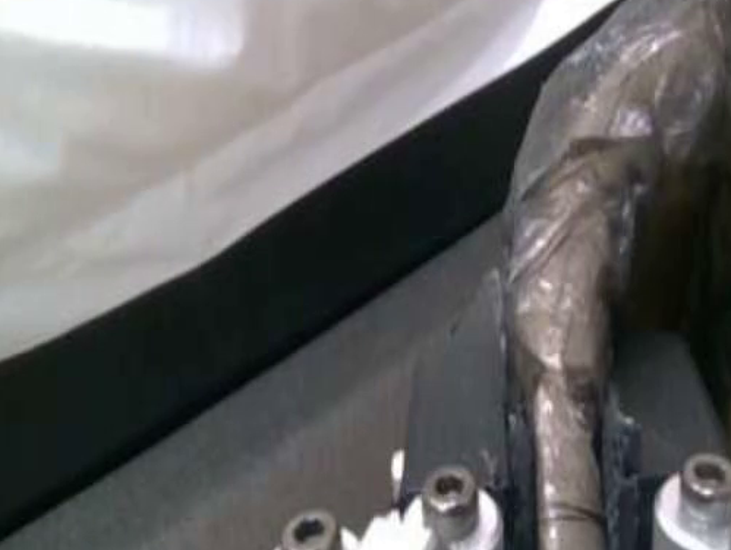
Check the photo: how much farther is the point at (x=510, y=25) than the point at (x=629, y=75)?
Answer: Approximately 0.166 m.
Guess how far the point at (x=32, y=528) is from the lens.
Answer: Approximately 0.328 m.
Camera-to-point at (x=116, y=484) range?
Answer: Approximately 0.336 m.
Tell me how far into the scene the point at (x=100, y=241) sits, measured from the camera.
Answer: Approximately 0.226 m.
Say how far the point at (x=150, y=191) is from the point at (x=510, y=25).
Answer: Approximately 0.159 m.
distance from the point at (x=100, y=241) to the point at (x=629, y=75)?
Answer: Approximately 0.159 m.
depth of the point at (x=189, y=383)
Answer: Approximately 0.326 m.
